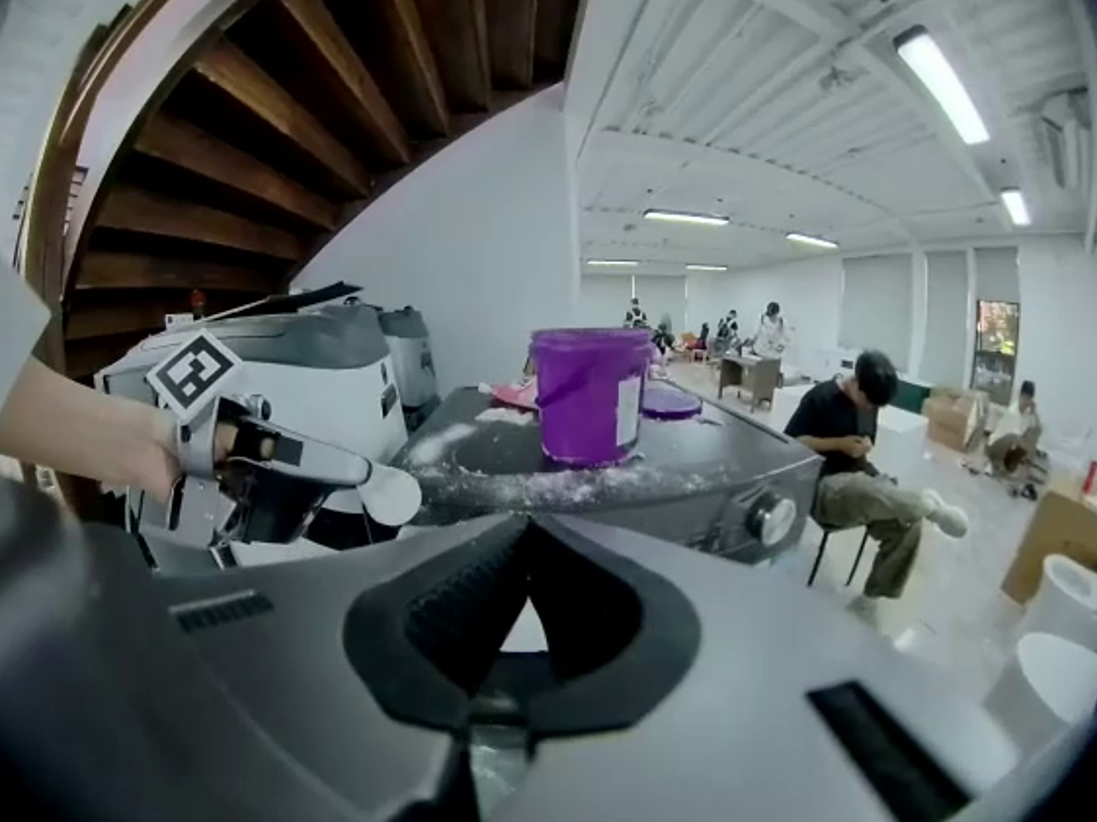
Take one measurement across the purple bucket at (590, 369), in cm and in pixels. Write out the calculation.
Actual size: about 12.4 cm
Opposite edges: (537, 397), (639, 397)
Size in the image = 639 - 537 = 102 px
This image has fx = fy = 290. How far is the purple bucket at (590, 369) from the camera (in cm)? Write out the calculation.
Depth = focal length * actual size / size in the image = 290 * 12.4 / 102 = 35.3 cm
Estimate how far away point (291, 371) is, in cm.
39.9
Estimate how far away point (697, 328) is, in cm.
532.6
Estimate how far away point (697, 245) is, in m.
4.45
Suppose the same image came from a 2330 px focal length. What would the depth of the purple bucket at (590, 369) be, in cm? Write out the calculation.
Depth = focal length * actual size / size in the image = 2330 * 12.4 / 102 = 283.3 cm
